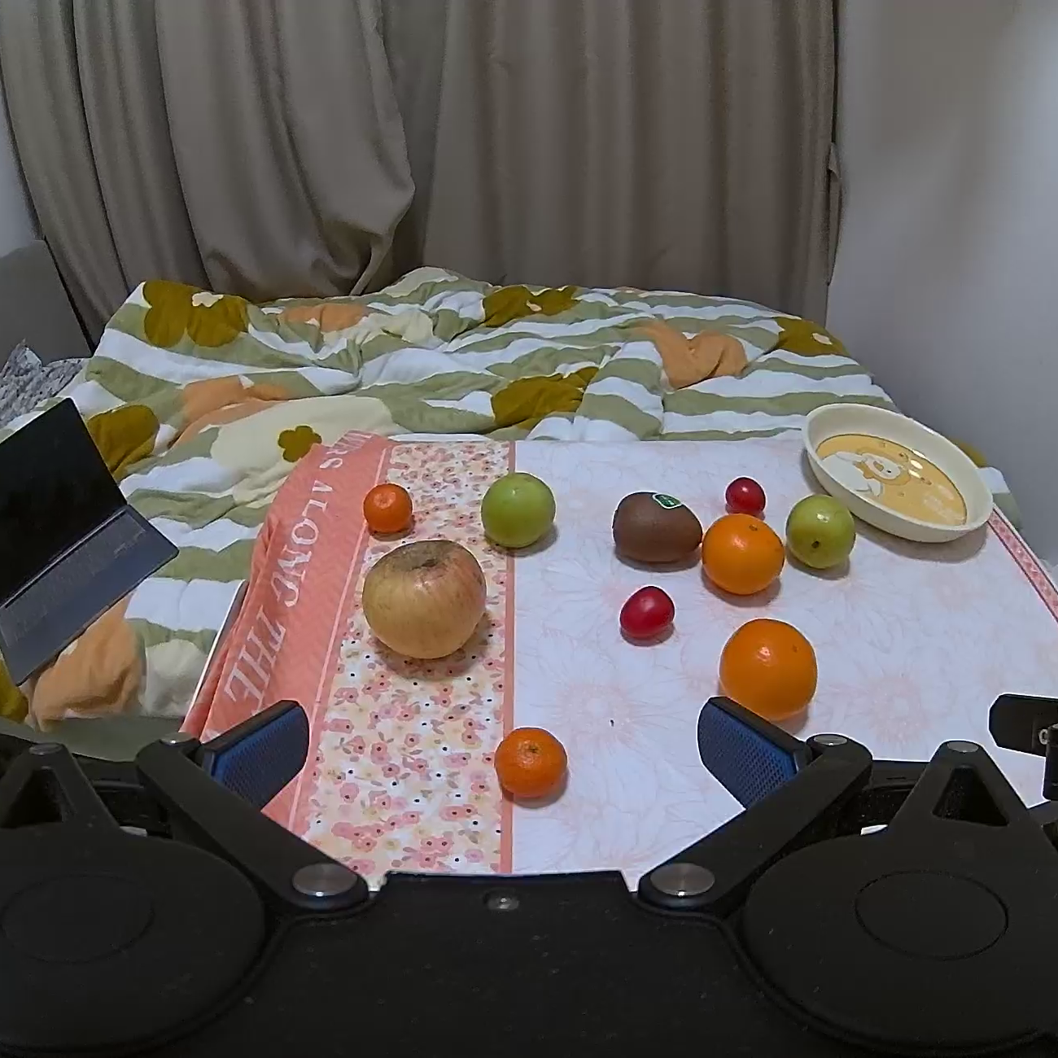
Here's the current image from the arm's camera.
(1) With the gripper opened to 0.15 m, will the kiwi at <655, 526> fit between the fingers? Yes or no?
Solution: yes
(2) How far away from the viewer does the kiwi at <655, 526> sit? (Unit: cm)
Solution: 39.7 cm
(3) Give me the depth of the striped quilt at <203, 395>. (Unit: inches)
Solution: 36.8 in
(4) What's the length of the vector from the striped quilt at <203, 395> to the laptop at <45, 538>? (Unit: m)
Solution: 0.372 m
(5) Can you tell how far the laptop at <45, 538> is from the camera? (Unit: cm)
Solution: 72.0 cm
